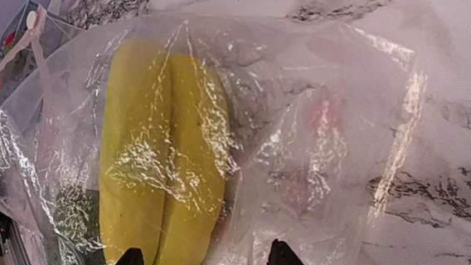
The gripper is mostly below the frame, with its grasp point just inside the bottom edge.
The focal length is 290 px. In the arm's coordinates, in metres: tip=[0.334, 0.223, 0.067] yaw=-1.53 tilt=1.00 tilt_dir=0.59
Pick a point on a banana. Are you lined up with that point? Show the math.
Banana: pixel (198, 159)
Spot straight below the gripper: (274, 243)
Offset right in the picture ≈ -0.025 m
Offset up in the picture ≈ 0.045 m
Picture right, in the arm's axes = (cos(yaw), sin(yaw)) = (cos(-1.53), sin(-1.53)) = (0.041, -0.999)
Picture up, in the arm's axes = (-sin(yaw), cos(yaw)) = (0.999, 0.041)
Move = offset right × picture right + offset up × picture up = -0.025 × (0.041, -0.999) + 0.045 × (0.999, 0.041) = (0.044, 0.027) m
Goal = tip + move = (0.334, 0.223) + (0.044, 0.027) = (0.378, 0.250) m
Distance to move = √(0.044² + 0.027²) = 0.052 m
Lined up (within 0.02 m)? 0.052 ≥ 0.02, so no
